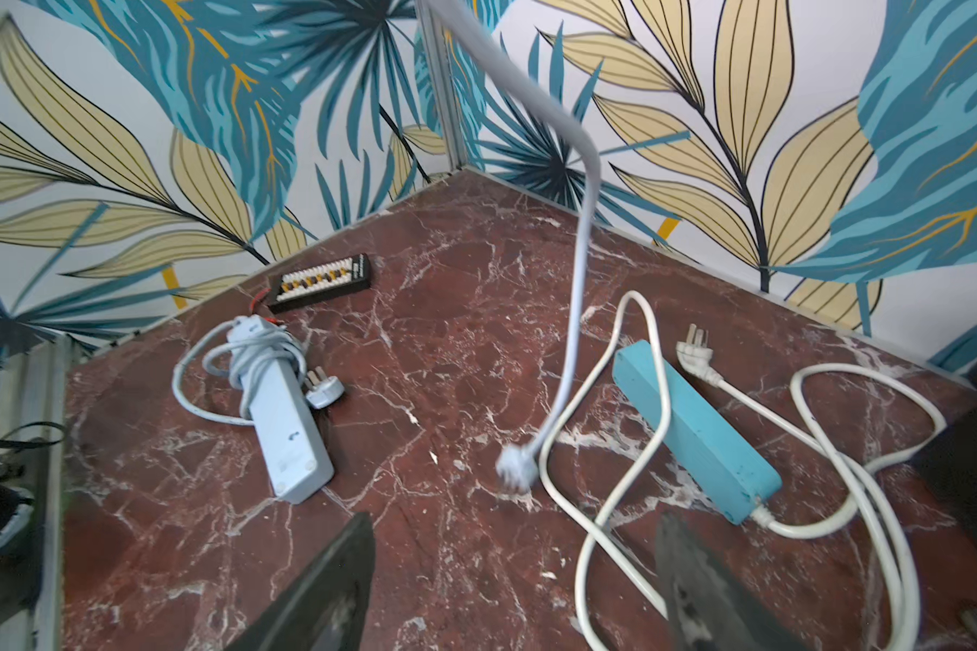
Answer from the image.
Tell me the sideways distance I'd have to cover to line up with the plug at (323,387). In centimeters, please. Roughly is fine. Write numbers in words.

Left: twenty-one centimetres.

How far am I from the teal power strip, measured at the fingertips in centimeters? Roughly is fine. Write numbers in words.

Twenty-five centimetres.

How far must the jaws travel forward to reach the level of the plug at (323,387) in centimeters? Roughly is fine. Write numbers in words.

Twenty-seven centimetres.

